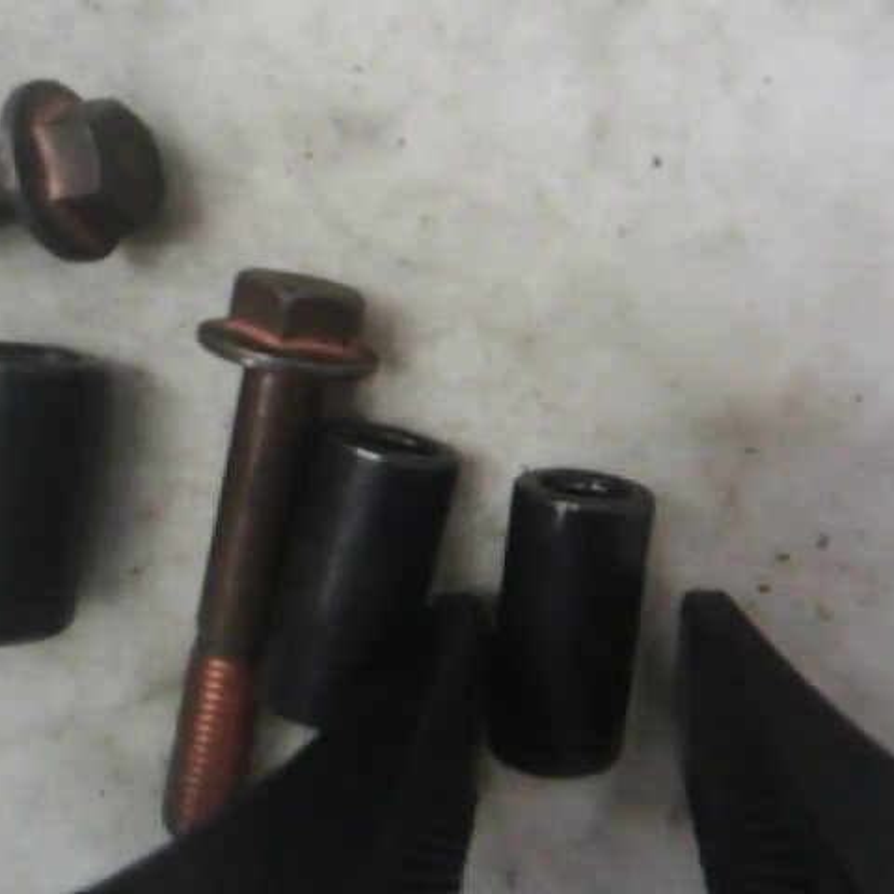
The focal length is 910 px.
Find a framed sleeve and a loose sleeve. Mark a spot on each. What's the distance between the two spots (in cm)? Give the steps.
Framed sleeve: at (568, 557), depth ~ 10.5 cm
Loose sleeve: at (25, 487), depth ~ 10.5 cm
Gap across the image ~ 6.3 cm
Depth gap = 10.5 - 10.5 = 0.0 cm
Straight-line distance = sqrt(gap across the image**2 + depth gap**2) = sqrt(6.3**2 + 0.0**2) = 6.3 cm
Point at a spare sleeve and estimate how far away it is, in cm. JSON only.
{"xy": [358, 557], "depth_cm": 10.4}
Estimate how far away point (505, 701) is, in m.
0.110
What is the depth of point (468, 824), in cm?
10.5
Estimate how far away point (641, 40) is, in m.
0.112
